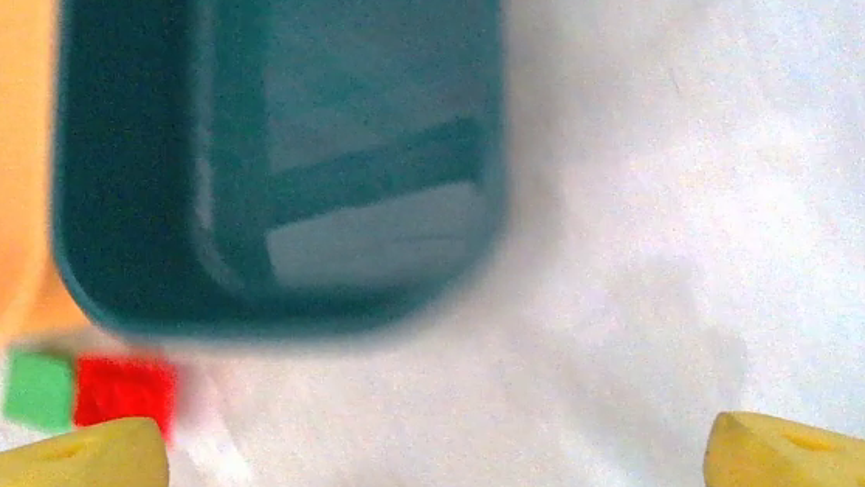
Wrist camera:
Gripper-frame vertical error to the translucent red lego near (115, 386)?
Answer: It's 10.1 centimeters down in the gripper's frame.
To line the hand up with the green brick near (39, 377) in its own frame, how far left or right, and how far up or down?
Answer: The gripper should go 17.7 centimeters to the left and 11.4 centimeters down.
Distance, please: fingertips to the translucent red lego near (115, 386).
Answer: My estimate: 20.7 centimeters.
